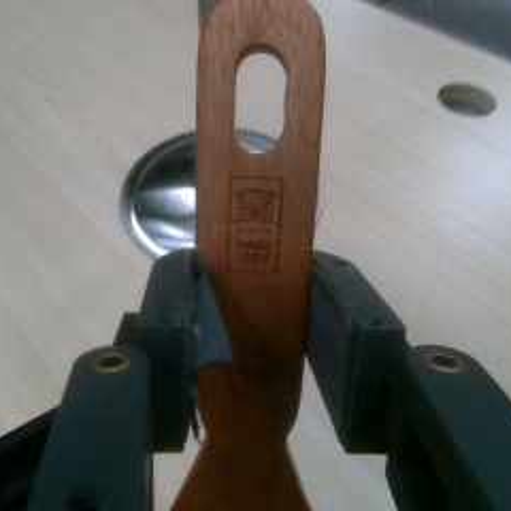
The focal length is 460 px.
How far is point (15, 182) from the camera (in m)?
0.364
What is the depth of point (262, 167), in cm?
8.8
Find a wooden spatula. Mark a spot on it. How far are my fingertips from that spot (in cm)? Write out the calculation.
Where the fingertips would meet: pixel (242, 282), depth ≈ 11.2 cm
Wooden spatula: pixel (254, 186), depth ≈ 8.9 cm
Forward = object depth − fingertip depth = 8.9 − 11.2 = -2.3 cm
Right of the fingertips ≈ 0.1 cm
Down from the fingertips ≈ -2.0 cm
Straight-line distance = √(forward² + right² + down²) = √((-2.3)² + 0.1² + (-2.0)²) = 3.0 cm
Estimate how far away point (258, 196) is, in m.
0.089
